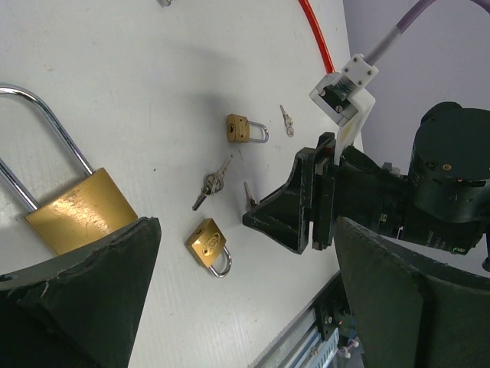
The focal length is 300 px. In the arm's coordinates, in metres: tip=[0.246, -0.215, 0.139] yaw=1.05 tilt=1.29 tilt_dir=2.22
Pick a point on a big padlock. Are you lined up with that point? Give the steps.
Big padlock: pixel (93, 210)
Where the gripper would land if lowered vertically: (115, 231)
Offset right in the picture ~ -0.026 m
Offset up in the picture ~ 0.011 m
Picture right, in the arm's axes = (cos(yaw), sin(yaw)) = (cos(1.05), sin(1.05)) = (0.498, 0.867)
Picture up, in the arm's axes = (-sin(yaw), cos(yaw)) = (-0.867, 0.498)
Move = offset right * picture right + offset up * picture up = -0.026 * (0.498, 0.867) + 0.011 * (-0.867, 0.498) = (-0.022, -0.017) m
New position = tip + move = (0.246, -0.215) + (-0.022, -0.017) = (0.224, -0.232) m
Distance to move = sqrt((-0.022)**2 + (-0.017)**2) = 0.028 m
Lined up (within 0.02 m)? 0.028 >= 0.02, so no
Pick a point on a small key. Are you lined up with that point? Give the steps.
Small key: pixel (213, 180)
Where the gripper would land if lowered vertically: (115, 231)
Offset right in the picture ~ 0.097 m
Offset up in the picture ~ 0.056 m
Picture right, in the arm's axes = (cos(yaw), sin(yaw)) = (cos(1.05), sin(1.05)) = (0.498, 0.867)
Picture up, in the arm's axes = (-sin(yaw), cos(yaw)) = (-0.867, 0.498)
Move = offset right * picture right + offset up * picture up = 0.097 * (0.498, 0.867) + 0.056 * (-0.867, 0.498) = (0.000, 0.112) m
New position = tip + move = (0.246, -0.215) + (0.000, 0.112) = (0.246, -0.103) m
Distance to move = sqrt(0.000**2 + 0.112**2) = 0.112 m
Lined up (within 0.02 m)? 0.112 >= 0.02, so no
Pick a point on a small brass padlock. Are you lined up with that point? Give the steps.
Small brass padlock: pixel (207, 241)
Where the gripper would land if lowered vertically: (115, 231)
Offset right in the picture ~ 0.085 m
Offset up in the picture ~ -0.005 m
Picture right, in the arm's axes = (cos(yaw), sin(yaw)) = (cos(1.05), sin(1.05)) = (0.498, 0.867)
Picture up, in the arm's axes = (-sin(yaw), cos(yaw)) = (-0.867, 0.498)
Move = offset right * picture right + offset up * picture up = 0.085 * (0.498, 0.867) + (-0.005) * (-0.867, 0.498) = (0.047, 0.071) m
New position = tip + move = (0.246, -0.215) + (0.047, 0.071) = (0.293, -0.144) m
Distance to move = sqrt(0.047**2 + 0.071**2) = 0.085 m
Lined up (within 0.02 m)? 0.085 >= 0.02, so no
